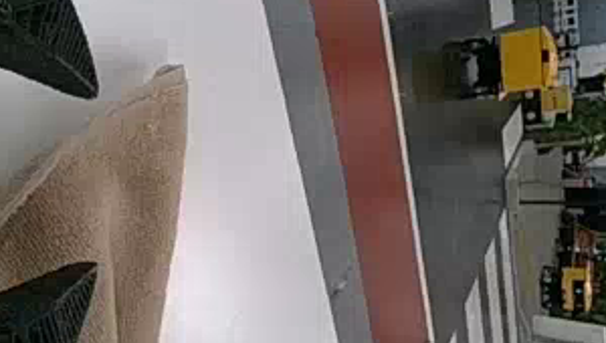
Operator: Check whether pixel (457, 101) lies at a greater depth than pixel (148, 19).
Robot: Yes
Operator: From this vantage point, how far off is pixel (439, 329) in m? Answer in a sentence.
Robot: It's about 3.44m away.
Operator: i need the depth for pixel (227, 120)
Give it in m. Answer in a sentence.
Robot: The camera is 0.33m from pixel (227, 120).
Operator: What's the distance to pixel (320, 283) from the camera position in m? Tell me briefly.
Robot: Roughly 0.44m.
Operator: What's the camera depth reading for pixel (445, 156) in m? Tell me briefly.
Robot: 3.81m from the camera.
Operator: From the camera, how far is pixel (388, 243) in m? Answer in a sentence.
Robot: It's 2.70m away.
